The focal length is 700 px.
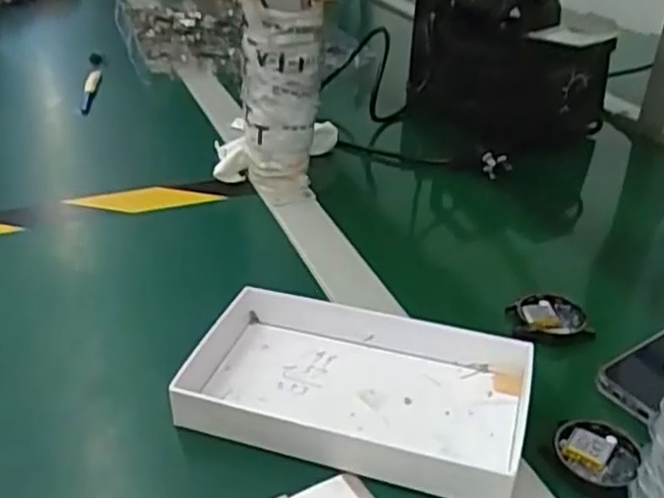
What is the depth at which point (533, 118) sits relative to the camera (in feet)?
2.33

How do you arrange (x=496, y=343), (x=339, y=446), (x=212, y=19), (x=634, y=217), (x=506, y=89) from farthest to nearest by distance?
1. (x=212, y=19)
2. (x=634, y=217)
3. (x=506, y=89)
4. (x=496, y=343)
5. (x=339, y=446)

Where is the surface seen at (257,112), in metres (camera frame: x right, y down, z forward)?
(-0.060, -0.110, 0.558)

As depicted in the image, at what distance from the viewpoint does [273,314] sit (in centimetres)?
43.2

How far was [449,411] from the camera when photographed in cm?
37.4

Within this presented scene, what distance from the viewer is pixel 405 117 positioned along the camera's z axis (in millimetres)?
759

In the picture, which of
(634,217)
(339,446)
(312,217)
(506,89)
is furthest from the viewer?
(634,217)

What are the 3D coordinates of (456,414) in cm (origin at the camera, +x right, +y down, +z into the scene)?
(6.7, 8.9, 37.3)

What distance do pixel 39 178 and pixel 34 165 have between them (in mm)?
27

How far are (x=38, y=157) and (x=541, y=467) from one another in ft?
4.04

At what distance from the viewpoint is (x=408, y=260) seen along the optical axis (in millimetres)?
892

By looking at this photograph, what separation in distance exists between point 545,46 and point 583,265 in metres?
0.28

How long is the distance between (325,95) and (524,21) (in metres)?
0.24

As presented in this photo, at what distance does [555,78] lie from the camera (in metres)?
0.70

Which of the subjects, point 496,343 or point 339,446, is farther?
point 496,343

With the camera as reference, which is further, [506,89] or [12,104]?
[12,104]

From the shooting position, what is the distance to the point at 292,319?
16.89 inches

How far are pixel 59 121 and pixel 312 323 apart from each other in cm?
100.0

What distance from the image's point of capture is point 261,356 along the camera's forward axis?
0.41 meters

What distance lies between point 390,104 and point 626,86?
293 millimetres

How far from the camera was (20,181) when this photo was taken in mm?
1401

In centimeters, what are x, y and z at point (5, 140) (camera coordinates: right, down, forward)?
(-63.7, -21.1, 135.8)

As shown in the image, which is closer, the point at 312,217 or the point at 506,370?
the point at 506,370
